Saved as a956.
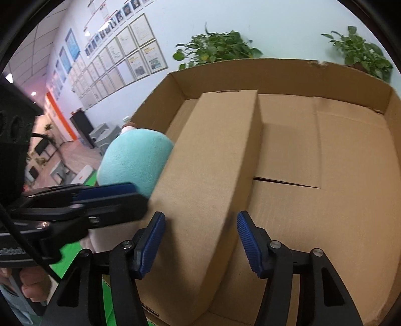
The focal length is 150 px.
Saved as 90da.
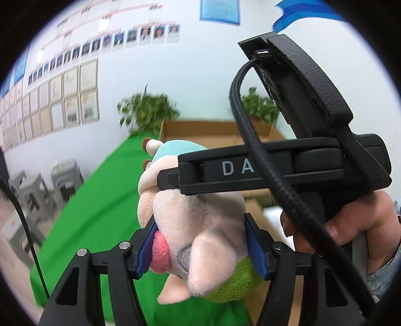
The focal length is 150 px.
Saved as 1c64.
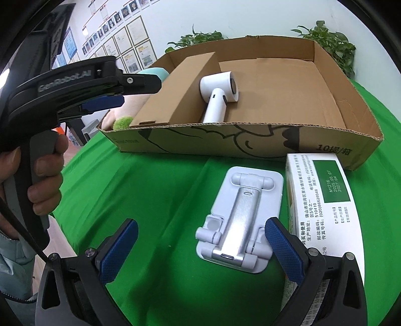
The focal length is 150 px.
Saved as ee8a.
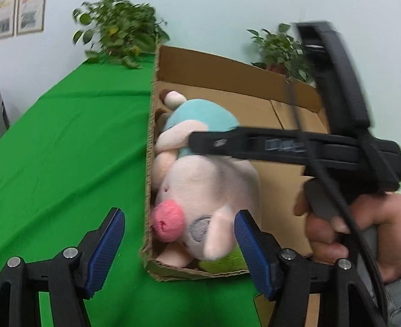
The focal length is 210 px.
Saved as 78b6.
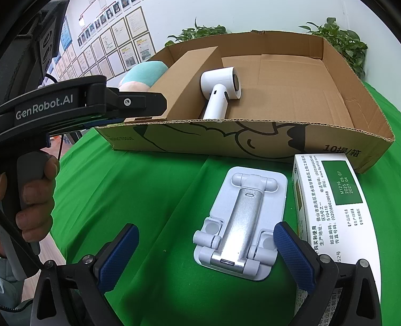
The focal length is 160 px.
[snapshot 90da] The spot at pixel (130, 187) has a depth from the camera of 42.0 centimeters.
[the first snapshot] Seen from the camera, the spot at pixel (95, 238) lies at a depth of 13.0 centimeters.
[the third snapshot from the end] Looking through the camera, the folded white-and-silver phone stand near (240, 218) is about 12.7 centimeters away.
